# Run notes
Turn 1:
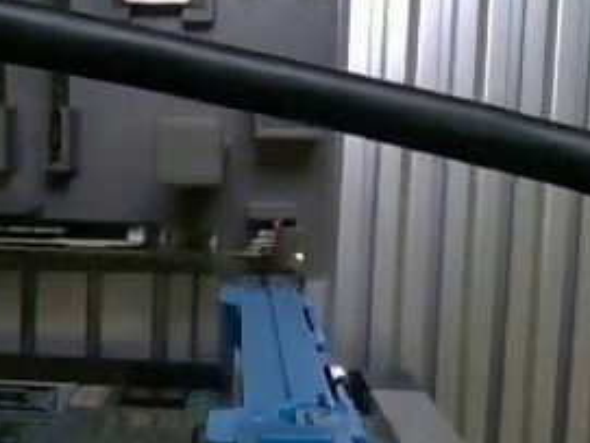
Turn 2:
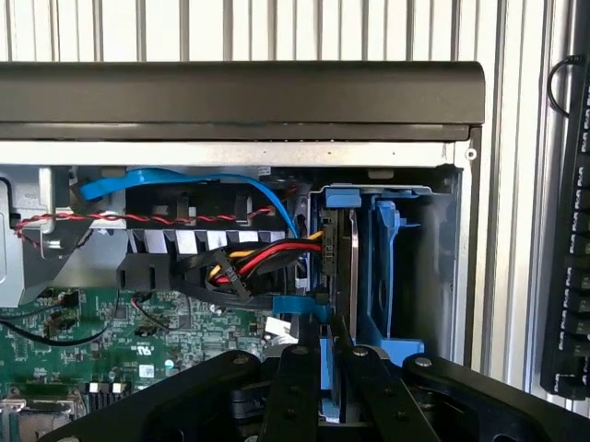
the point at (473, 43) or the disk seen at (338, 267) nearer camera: the disk seen at (338, 267)
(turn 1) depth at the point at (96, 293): 19.6 inches
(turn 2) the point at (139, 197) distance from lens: 9.1 inches
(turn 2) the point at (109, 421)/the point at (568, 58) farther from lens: the point at (568, 58)
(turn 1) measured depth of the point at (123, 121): 19.1 inches
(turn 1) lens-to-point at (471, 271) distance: 20.2 inches
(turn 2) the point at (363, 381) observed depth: 3.5 inches
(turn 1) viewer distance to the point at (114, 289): 19.6 inches
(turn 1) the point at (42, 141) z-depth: 18.8 inches
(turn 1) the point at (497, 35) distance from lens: 19.9 inches
